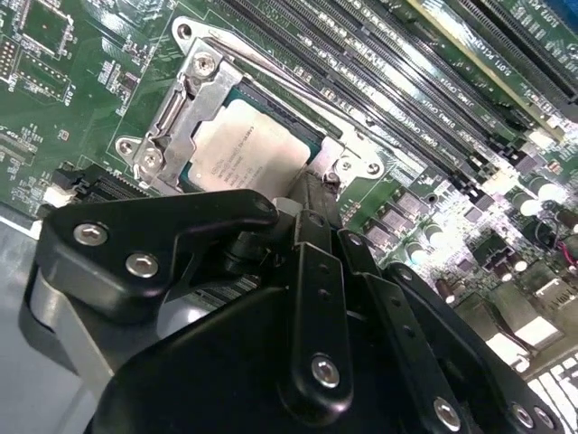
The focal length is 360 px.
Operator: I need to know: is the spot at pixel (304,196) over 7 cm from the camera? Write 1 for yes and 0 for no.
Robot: 1
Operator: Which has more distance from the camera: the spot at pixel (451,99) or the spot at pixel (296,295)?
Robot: The spot at pixel (451,99).
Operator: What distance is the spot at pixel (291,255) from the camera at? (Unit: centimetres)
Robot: 10.0 cm.
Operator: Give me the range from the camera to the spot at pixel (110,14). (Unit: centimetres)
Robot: 13.4 cm.
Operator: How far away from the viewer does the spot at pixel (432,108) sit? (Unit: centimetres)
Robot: 14.5 cm.
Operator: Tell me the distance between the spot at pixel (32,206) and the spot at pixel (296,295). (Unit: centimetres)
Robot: 16.2 cm.
